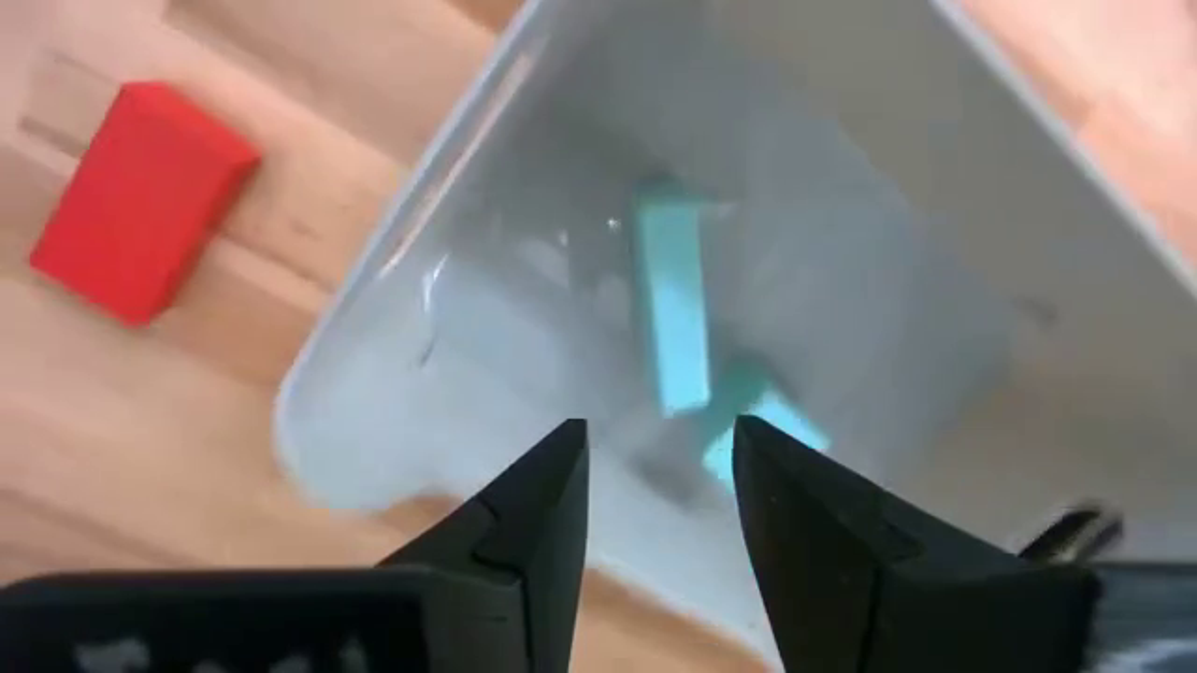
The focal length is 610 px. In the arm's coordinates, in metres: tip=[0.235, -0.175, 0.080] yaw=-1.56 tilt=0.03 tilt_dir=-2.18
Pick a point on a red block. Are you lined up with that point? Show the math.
Red block: pixel (169, 165)
Going straight down, the gripper lands at: (636, 290)
Offset right in the picture ~ -0.123 m
Offset up in the picture ~ 0.042 m
Picture right, in the arm's axes = (cos(yaw), sin(yaw)) = (cos(-1.56), sin(-1.56)) = (0.011, -1.000)
Picture up, in the arm's axes = (-sin(yaw), cos(yaw)) = (1.000, 0.011)
Move = offset right * picture right + offset up * picture up = -0.123 * (0.011, -1.000) + 0.042 * (1.000, 0.011) = (0.041, 0.123) m
Goal = tip + move = (0.235, -0.175) + (0.041, 0.123) = (0.276, -0.052) m
Length of the move = sqrt(0.041**2 + 0.123**2) = 0.130 m
Lined up (within 0.02 m)? 0.130 >= 0.02, so no
